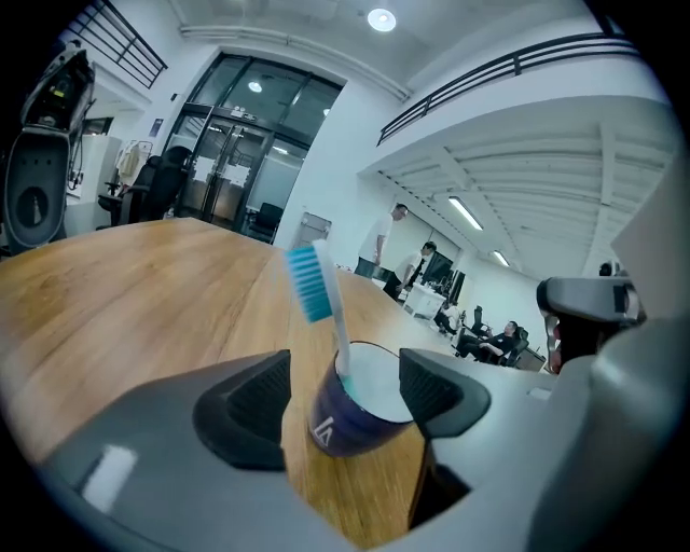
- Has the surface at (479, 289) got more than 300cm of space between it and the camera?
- Yes
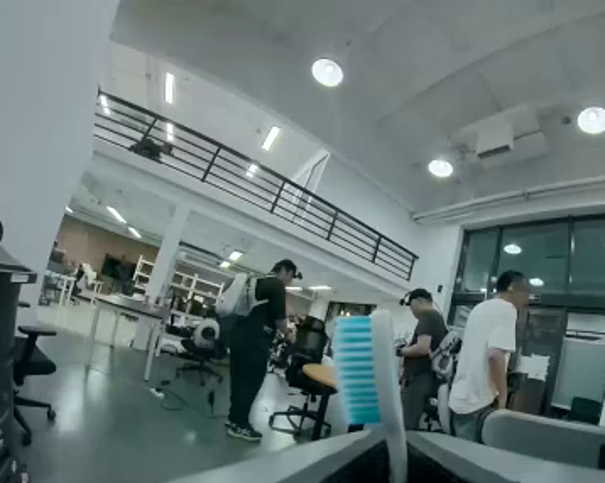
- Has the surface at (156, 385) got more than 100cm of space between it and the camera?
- Yes
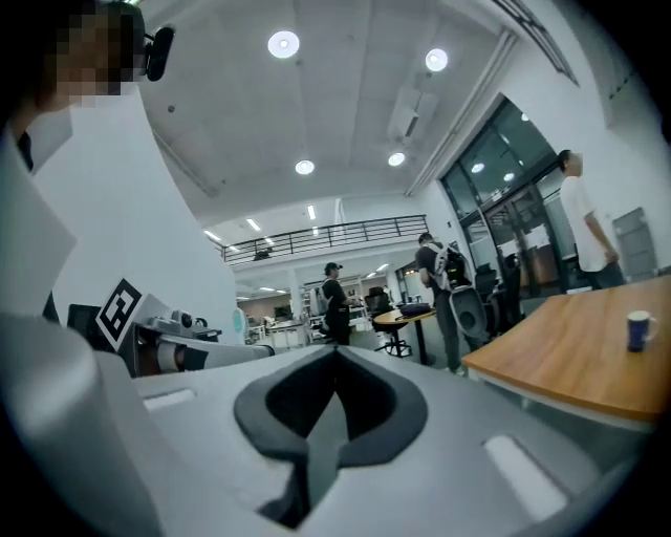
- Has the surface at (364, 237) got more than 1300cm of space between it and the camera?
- No
